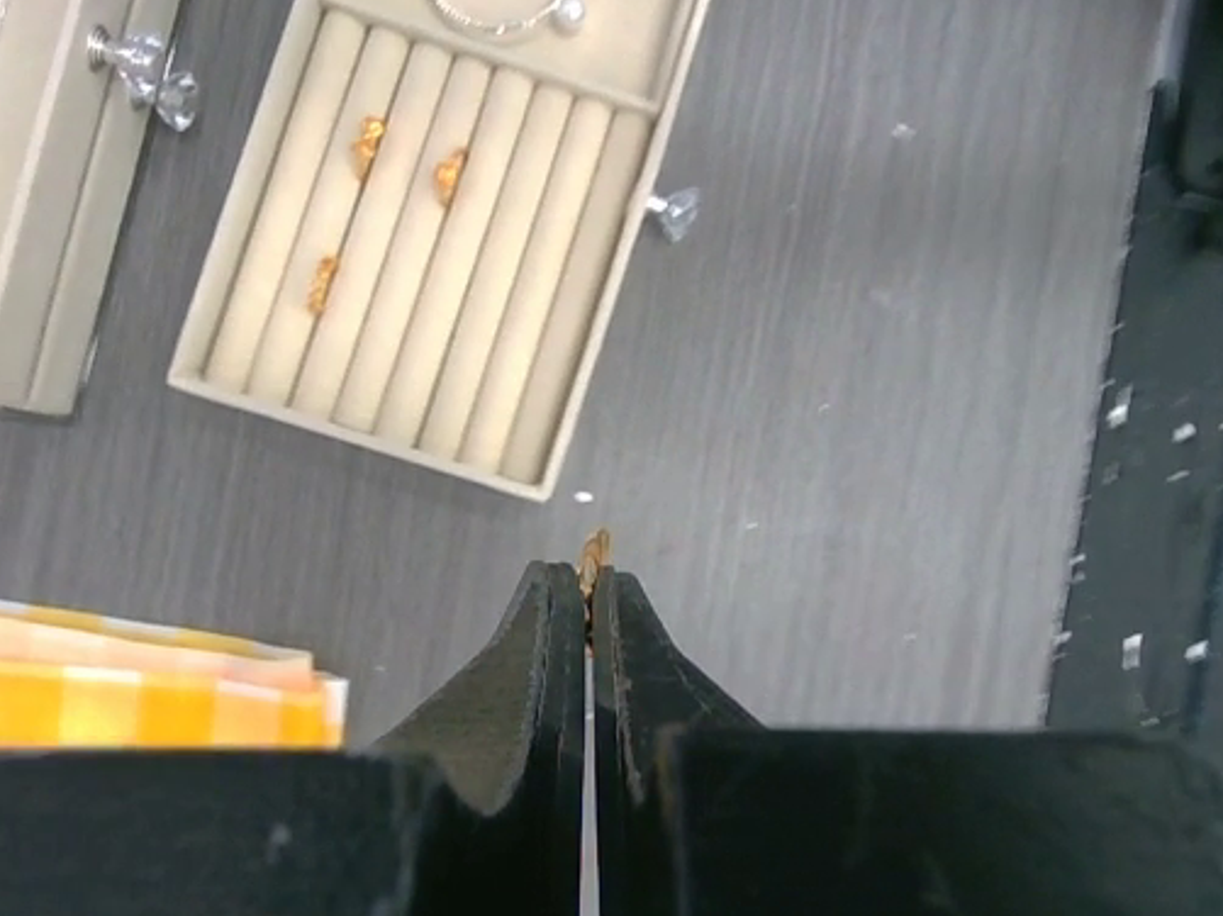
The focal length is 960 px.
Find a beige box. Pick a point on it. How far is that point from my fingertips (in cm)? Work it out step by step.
Where the fingertips would meet: at (584, 585), depth ~ 14.9 cm
Beige box: at (391, 315), depth ~ 33.2 cm
Forward = object depth - fingertip depth = 33.2 - 14.9 = 18.3 cm
Right of the fingertips ~ -7.1 cm
Down from the fingertips ~ -7.1 cm
Distance = sqrt(forward**2 + right**2 + down**2) = sqrt(18.3**2 + (-7.1)**2 + (-7.1)**2) = 20.9 cm
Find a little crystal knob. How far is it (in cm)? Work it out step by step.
Location: (157, 86)
Edge pixels: (99, 27), (195, 117)
Apparent span = sqrt((195 - 99)**2 + (117 - 27)**2) = 132 px
Physical span ~ 4.2 cm
Distance = focal length * physical span / apparent span = 960 * 4.2 / 132 = 30.5 cm
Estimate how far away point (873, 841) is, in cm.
3.2
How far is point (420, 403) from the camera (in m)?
0.332
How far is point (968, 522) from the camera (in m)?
0.367
